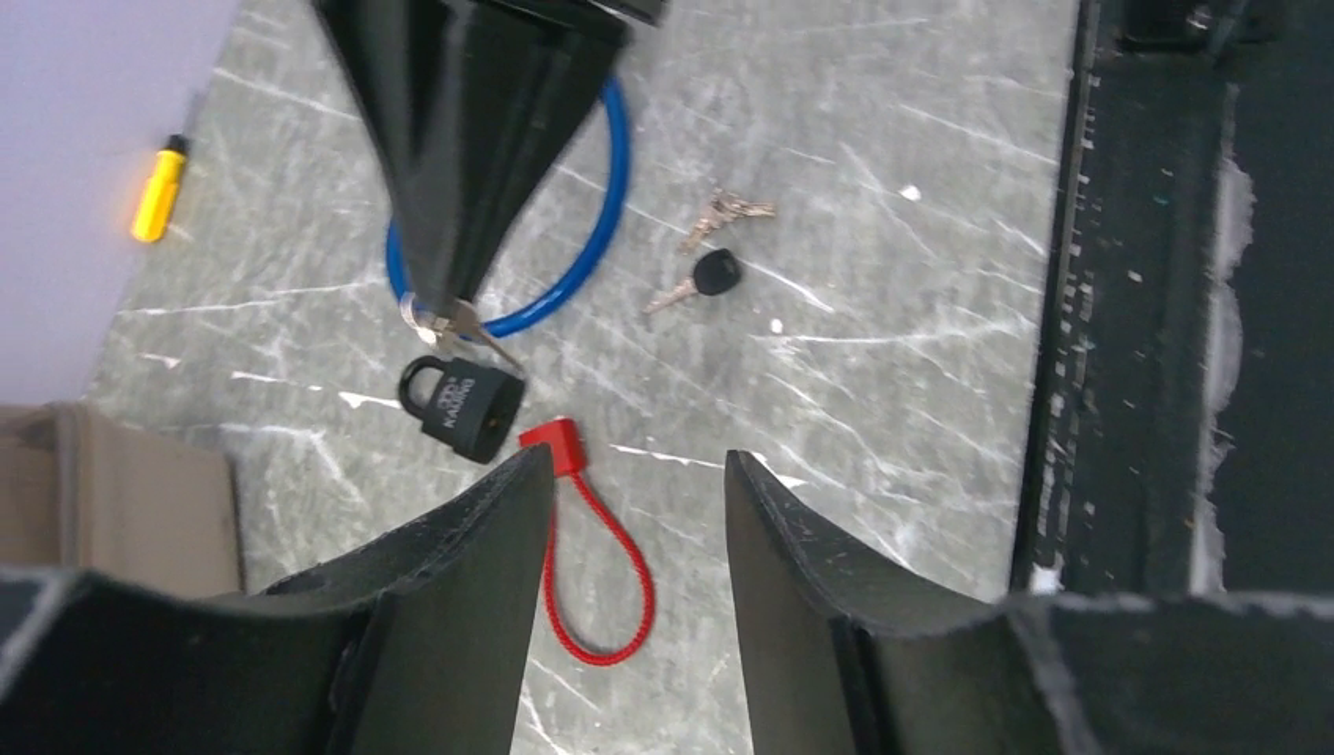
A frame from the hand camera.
Question: Would a 12 centimeters slot accommodate the small black padlock widthwise?
Answer: yes

